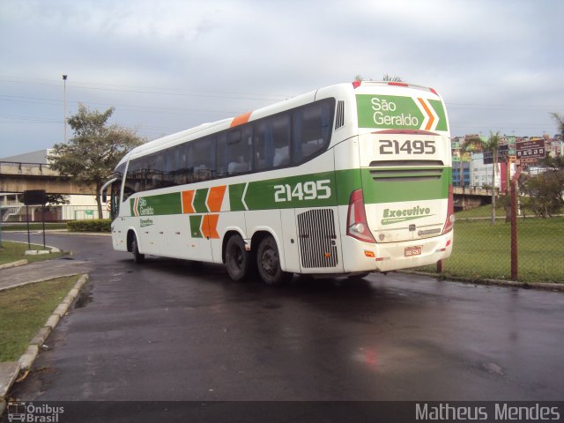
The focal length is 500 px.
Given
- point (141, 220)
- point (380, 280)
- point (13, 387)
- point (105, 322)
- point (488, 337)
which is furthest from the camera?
point (141, 220)

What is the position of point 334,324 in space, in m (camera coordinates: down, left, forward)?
(1.51, -0.70, 6.67)

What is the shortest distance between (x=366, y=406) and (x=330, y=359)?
1193 mm

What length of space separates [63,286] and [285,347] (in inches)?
262

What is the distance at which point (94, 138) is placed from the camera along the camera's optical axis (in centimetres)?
3794

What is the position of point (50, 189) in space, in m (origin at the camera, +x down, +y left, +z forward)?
(-2.18, 22.39, 48.31)

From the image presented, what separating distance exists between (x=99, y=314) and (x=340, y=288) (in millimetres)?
4387

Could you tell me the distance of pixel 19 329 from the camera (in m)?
6.60

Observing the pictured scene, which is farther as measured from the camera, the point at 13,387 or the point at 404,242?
the point at 404,242

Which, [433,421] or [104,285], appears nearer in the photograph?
[433,421]

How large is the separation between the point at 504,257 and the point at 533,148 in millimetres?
3720

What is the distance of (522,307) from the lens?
24.7 ft

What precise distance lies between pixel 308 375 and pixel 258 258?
18.0ft

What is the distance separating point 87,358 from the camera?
5543 millimetres

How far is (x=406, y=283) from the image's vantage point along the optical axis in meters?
10.2

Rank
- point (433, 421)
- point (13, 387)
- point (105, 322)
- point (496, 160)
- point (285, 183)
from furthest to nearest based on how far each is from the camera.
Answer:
point (496, 160), point (285, 183), point (105, 322), point (13, 387), point (433, 421)

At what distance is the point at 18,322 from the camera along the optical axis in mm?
7012

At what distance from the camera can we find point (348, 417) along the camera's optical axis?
3793 millimetres

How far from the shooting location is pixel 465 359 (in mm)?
5039

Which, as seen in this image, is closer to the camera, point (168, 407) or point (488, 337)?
point (168, 407)

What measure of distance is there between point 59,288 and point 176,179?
13.3ft

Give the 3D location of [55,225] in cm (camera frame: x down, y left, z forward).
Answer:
(159, 2634, 5794)

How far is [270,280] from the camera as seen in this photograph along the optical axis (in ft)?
32.1
